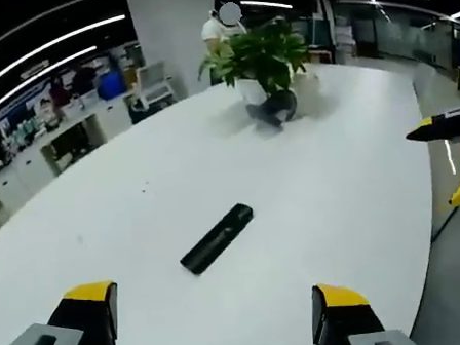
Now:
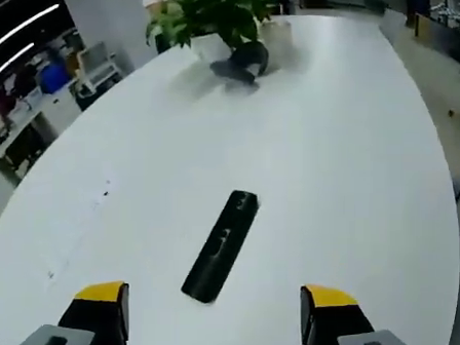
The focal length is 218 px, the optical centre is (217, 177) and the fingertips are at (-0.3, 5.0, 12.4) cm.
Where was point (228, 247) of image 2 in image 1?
[222, 240]
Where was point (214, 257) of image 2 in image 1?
[211, 244]
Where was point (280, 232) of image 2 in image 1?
[263, 238]
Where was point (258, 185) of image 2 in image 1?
[260, 201]
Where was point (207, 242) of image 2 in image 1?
[208, 234]
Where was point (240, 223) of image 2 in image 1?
[235, 226]
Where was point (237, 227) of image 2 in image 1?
[232, 228]
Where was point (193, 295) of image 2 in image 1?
[188, 267]
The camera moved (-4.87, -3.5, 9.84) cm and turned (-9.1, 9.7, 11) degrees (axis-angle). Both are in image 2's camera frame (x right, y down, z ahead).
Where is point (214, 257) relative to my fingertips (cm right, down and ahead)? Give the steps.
In image 1: (211, 244)
Lens distortion: small
With the camera's turn undone = (211, 244) rotated by (9.1, -9.7, -11) degrees = (184, 212)
Shift in y = 212 - 257 = -45 px
Pixels from centre = 212 - 177 = 35 px
Depth = (focal length × move down - pixels from centre × move ahead) / shift = (218 × (-3.5) - 35 × 9.84) / (-45) = (-763 - 344.4) / (-45) = -1107.4 / (-45) = 24.6 cm
Right of the camera ≈ -0.3 cm
Down from the camera ≈ 9.5 cm
From the fingertips = (right, down, depth) - fingertips = (-0.3, 9.5, 24.6) - (-0.3, 5.0, 12.4) = (0.0, 4.5, 12.2) cm
Would closing now pinch that exact spot? no
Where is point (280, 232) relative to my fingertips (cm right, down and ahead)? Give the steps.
In image 1: (263, 238)
Lens distortion: small
With the camera's turn undone = (263, 238) rotated by (9.1, -9.7, -11) degrees = (232, 195)
Shift in x = 232 - 280 = -48 px
Pixels from centre = 232 - 217 = 15 px
Depth = (focal length × move right - pixels from centre × move ahead) / shift = (218 × (-4.87) - 15 × 9.84) / (-48) = (-1061.66 - 147.6) / (-48) = -1209.26 / (-48) = 25.2 cm
Right of the camera ≈ 7.8 cm
Down from the camera ≈ 6.7 cm
From the fingertips = (right, down, depth) - fingertips = (7.8, 6.7, 25.2) - (-0.3, 5.0, 12.4) = (8.1, 1.7, 12.8) cm
Would closing now pinch that exact spot? no
